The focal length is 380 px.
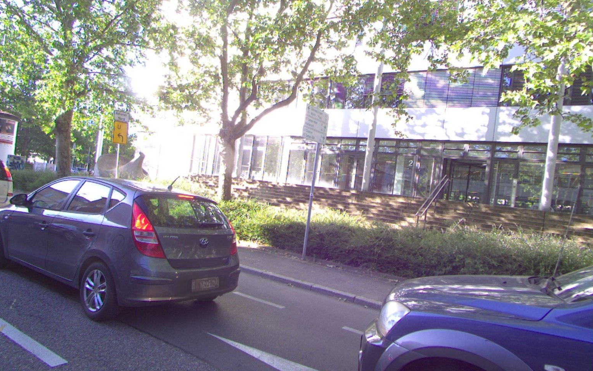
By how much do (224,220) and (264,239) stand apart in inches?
212

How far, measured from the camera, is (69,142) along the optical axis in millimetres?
17579

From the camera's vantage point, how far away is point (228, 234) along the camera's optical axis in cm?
476

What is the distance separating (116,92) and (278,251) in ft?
44.6

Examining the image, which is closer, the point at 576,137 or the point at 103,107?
the point at 576,137

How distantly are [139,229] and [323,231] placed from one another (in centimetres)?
608

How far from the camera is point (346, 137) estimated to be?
2347 centimetres

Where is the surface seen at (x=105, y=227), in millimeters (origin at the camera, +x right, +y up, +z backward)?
(-2049, -432, -4125)

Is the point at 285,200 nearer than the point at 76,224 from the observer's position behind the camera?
No

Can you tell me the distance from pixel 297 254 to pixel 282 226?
1.03m

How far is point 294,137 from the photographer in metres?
25.9

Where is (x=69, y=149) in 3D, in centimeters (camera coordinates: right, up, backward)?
(-1029, 155, -1756)

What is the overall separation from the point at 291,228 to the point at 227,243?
5390 millimetres

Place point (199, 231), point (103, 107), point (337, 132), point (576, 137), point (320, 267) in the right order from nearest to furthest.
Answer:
point (199, 231) < point (320, 267) < point (576, 137) < point (103, 107) < point (337, 132)

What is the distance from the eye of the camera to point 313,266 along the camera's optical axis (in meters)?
8.68

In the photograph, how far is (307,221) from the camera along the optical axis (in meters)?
9.21

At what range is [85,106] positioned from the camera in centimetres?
2161

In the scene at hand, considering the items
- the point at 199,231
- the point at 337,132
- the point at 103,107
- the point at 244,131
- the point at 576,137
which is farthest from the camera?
the point at 337,132

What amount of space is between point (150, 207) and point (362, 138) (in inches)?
776

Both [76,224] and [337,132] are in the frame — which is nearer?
[76,224]

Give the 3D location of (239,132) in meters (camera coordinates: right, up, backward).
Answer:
(-1.78, 1.59, -11.99)

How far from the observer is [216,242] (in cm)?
457

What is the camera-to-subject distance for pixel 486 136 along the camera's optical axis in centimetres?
1913
